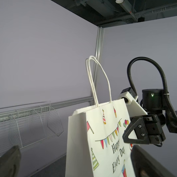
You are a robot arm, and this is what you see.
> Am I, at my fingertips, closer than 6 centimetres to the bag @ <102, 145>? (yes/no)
no
